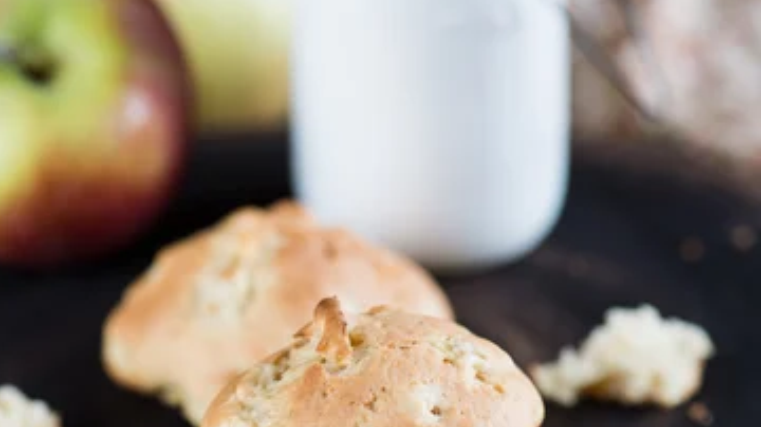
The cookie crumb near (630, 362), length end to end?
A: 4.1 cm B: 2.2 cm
A
